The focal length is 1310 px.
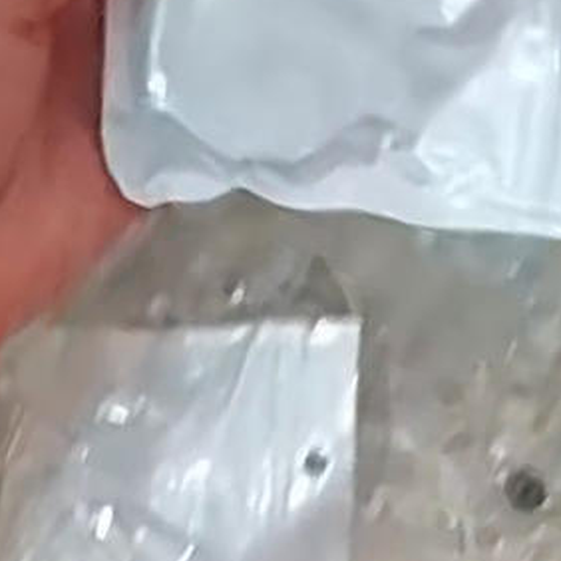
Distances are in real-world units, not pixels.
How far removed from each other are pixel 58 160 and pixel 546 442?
137 millimetres

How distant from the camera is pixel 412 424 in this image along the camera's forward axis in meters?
0.329

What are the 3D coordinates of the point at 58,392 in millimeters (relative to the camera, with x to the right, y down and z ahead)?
(-57, 29, 339)

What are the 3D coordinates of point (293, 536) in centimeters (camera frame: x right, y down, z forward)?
(0.3, 6.1, 31.3)

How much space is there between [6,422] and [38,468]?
15 mm

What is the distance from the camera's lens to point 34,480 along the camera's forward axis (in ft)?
1.102

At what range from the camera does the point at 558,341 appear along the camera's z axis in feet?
1.078

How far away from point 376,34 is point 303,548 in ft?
0.400

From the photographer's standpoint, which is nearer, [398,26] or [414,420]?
[398,26]

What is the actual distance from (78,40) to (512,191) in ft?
0.348

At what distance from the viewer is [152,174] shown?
1.015 feet

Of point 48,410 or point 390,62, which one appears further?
point 48,410

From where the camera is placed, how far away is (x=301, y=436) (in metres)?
0.316

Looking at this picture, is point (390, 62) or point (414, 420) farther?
point (414, 420)

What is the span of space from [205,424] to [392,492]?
5.0cm

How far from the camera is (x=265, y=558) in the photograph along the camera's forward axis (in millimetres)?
315

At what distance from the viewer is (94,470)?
1.074ft

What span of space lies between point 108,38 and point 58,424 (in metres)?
0.100

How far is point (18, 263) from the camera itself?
0.292m

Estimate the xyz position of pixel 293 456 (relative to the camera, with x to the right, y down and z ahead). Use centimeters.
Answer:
(0.3, 4.2, 31.6)

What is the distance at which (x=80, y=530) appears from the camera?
324 millimetres
